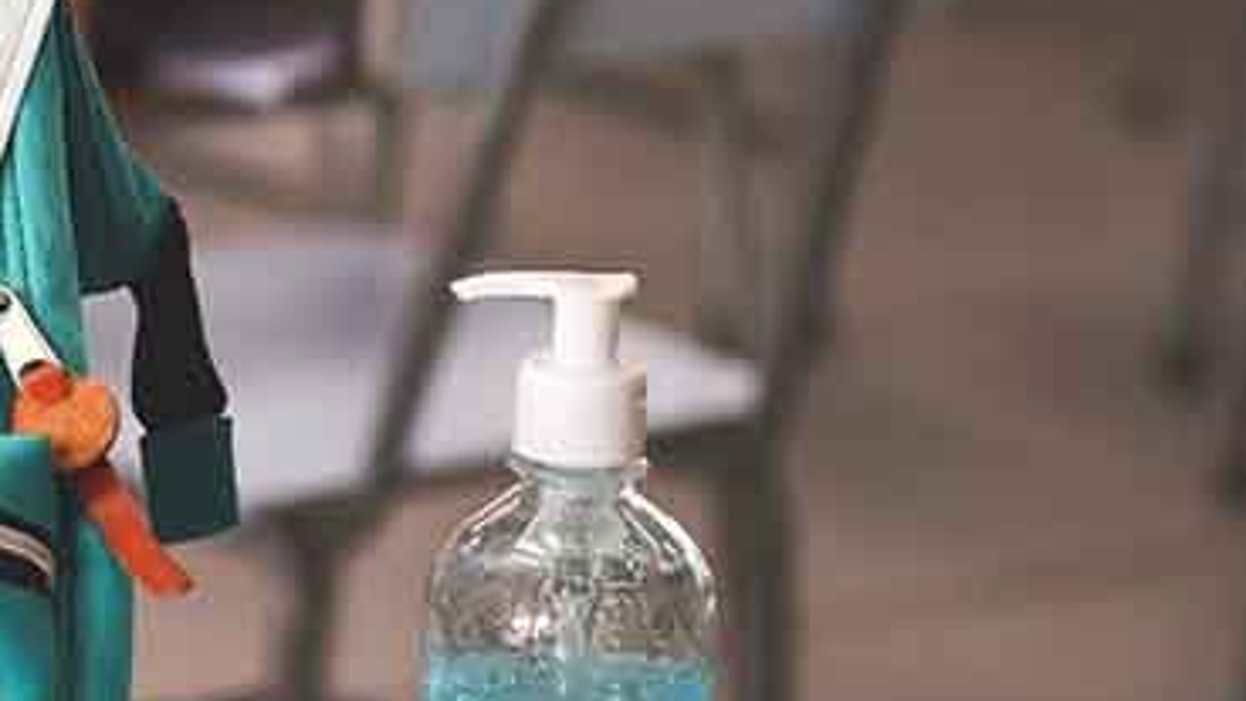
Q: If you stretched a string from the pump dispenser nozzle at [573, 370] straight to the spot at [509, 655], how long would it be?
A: 0.11 meters
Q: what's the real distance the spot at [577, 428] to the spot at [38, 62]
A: 0.15 meters
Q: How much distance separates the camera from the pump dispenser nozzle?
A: 1.64 meters
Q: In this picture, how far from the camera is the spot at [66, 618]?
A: 1.62 meters
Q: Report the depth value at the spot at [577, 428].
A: 1.64 meters
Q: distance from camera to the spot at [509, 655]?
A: 1.72 meters
